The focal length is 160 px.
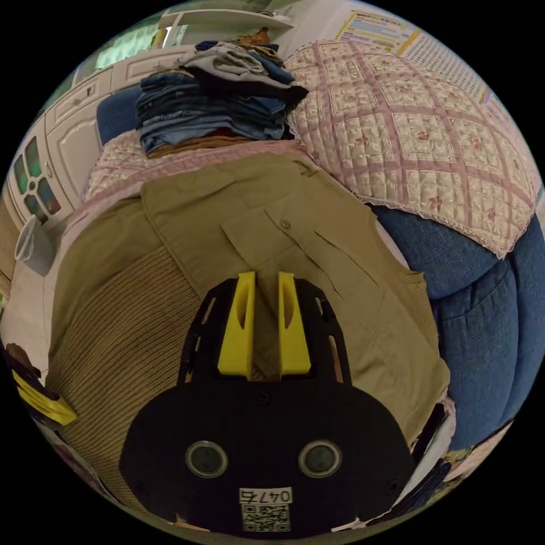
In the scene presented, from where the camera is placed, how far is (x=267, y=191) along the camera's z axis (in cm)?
46.7

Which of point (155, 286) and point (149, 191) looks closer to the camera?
point (155, 286)

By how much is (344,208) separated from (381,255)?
22.2cm

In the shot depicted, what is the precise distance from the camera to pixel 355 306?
39.4 centimetres

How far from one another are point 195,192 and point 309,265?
1.262ft

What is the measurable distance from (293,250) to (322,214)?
0.198 metres

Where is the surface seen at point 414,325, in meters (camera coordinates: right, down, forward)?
(0.510, 0.171, 0.431)

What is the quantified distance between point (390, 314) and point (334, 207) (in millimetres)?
412

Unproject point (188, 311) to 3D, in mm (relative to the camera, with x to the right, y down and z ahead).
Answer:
(-169, 66, 285)

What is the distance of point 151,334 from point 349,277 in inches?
19.49

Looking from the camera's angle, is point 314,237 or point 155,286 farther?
point 314,237

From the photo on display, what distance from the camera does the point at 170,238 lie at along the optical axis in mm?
318

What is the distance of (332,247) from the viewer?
45.1 centimetres

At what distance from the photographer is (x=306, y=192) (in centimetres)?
51.8

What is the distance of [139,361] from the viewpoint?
0.215m

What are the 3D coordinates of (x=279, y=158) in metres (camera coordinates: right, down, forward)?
(0.020, -0.493, 0.556)

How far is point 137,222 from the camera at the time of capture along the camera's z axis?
303 mm

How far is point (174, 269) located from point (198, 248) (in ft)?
0.241

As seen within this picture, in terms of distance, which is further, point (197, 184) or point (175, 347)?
point (197, 184)

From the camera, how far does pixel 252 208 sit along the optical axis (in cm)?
42.5

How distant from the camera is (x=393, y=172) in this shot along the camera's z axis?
418 mm
